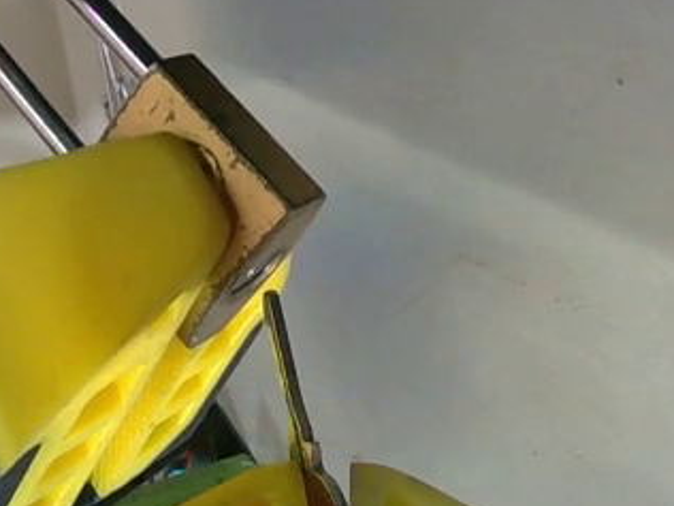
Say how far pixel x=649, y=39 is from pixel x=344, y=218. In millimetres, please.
Straight line: 110mm.

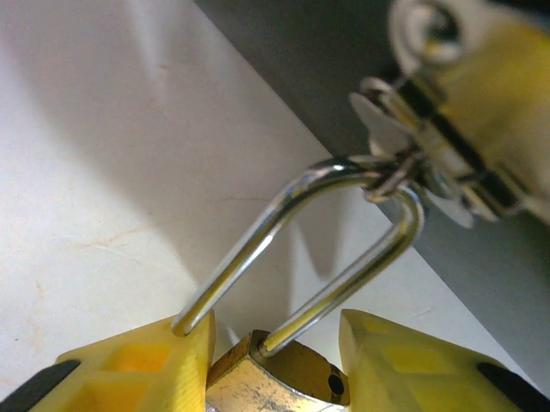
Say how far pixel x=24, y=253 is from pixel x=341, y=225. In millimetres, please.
Straight line: 99mm.

